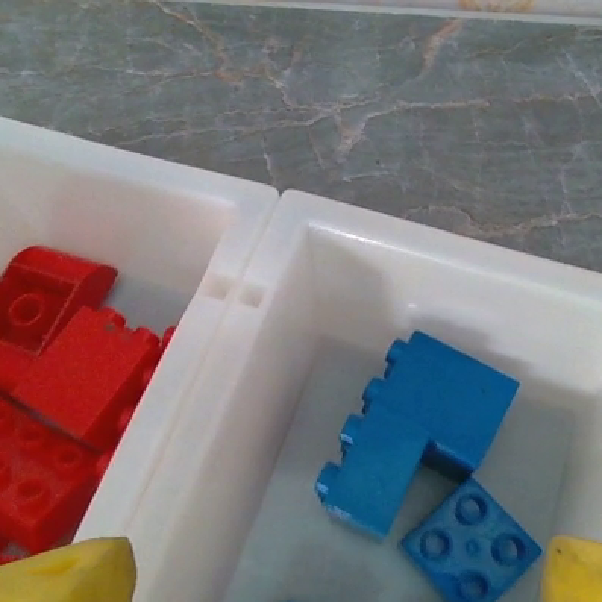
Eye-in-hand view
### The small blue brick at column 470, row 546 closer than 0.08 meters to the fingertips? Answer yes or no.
No.

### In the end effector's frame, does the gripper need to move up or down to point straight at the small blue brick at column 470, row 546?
Down.

